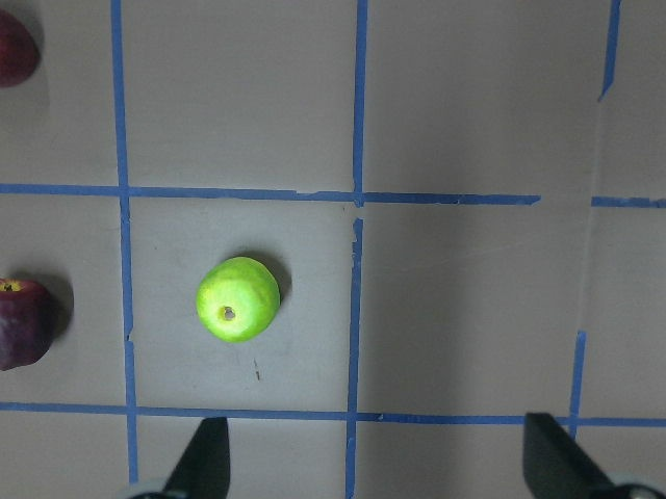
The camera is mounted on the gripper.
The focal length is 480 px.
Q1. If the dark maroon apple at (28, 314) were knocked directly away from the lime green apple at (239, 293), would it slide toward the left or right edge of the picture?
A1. Left

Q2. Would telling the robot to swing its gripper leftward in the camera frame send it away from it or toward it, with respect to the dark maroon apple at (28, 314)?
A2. Toward it

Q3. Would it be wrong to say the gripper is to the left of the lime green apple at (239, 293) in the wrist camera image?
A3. Yes

